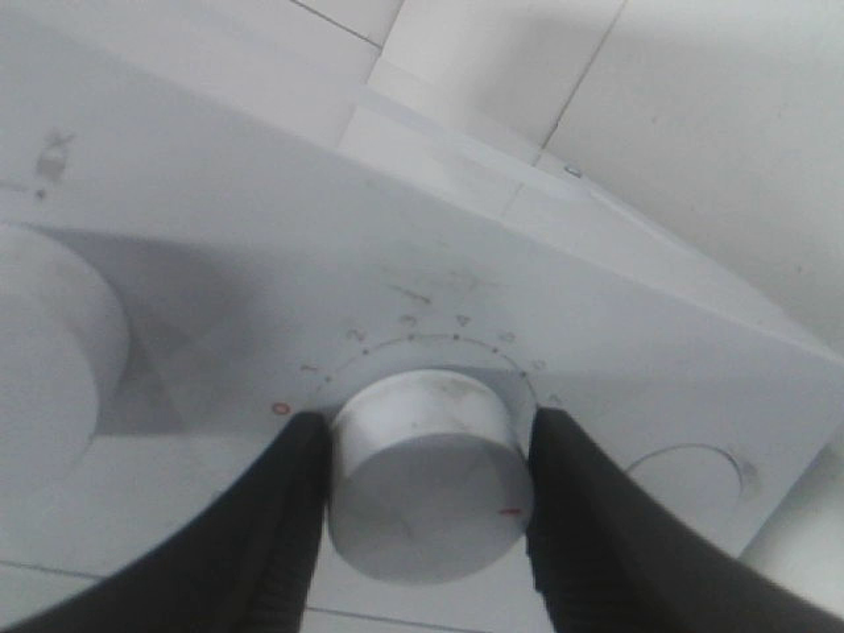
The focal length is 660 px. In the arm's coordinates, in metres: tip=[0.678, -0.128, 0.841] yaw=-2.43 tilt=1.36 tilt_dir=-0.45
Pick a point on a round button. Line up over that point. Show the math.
Round button: pixel (687, 476)
Where the gripper would land: (423, 462)
Error right in the picture ~ 0.009 m
Error up in the picture ~ 0.008 m (measured in the arm's xy plane; from this camera angle, the point appears below the landing spot)
Picture right, in the arm's axes = (cos(yaw), sin(yaw)) = (cos(-2.43), sin(-2.43)) = (-0.757, -0.653)
Picture up, in the arm's axes = (-sin(yaw), cos(yaw)) = (0.653, -0.757)
Move = error right * picture right + error up * picture up = 0.009 * (-0.757, -0.653) + 0.008 * (0.653, -0.757) = (-0.002, -0.012) m
Goal = tip + move = (0.678, -0.128) + (-0.002, -0.012) = (0.676, -0.140) m
Distance to move = sqrt((-0.002)**2 + (-0.012)**2) = 0.012 m
Lined up before the move (within 0.02 m)? 0.012 < 0.02, so yes
